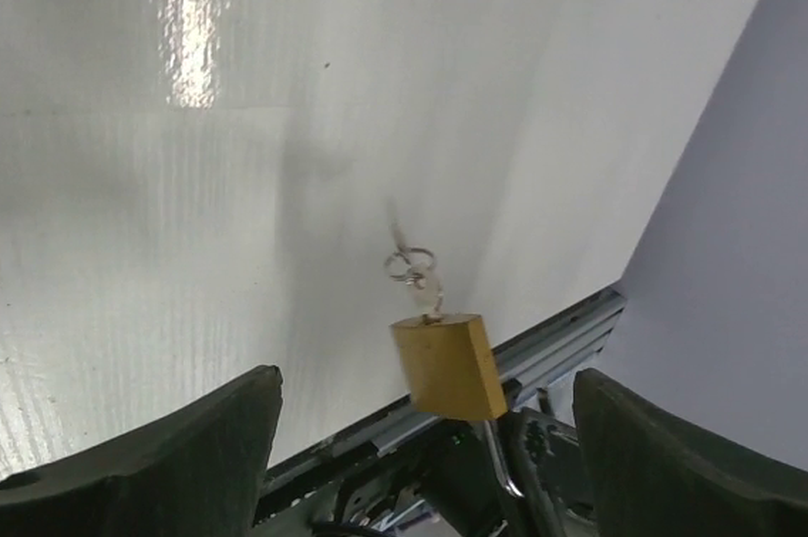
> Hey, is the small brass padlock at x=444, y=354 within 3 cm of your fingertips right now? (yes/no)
Yes.
